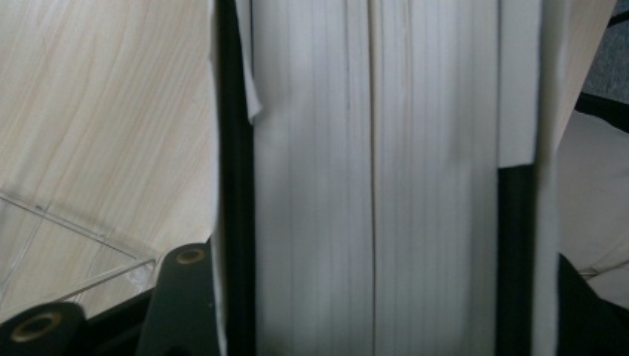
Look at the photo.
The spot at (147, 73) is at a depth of 25.6 centimetres.
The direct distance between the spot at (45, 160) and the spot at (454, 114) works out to 31.4 centimetres.
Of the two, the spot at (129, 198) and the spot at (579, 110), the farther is the spot at (579, 110).
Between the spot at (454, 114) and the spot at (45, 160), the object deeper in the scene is the spot at (45, 160).
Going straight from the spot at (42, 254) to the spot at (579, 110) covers 54.8 centimetres.
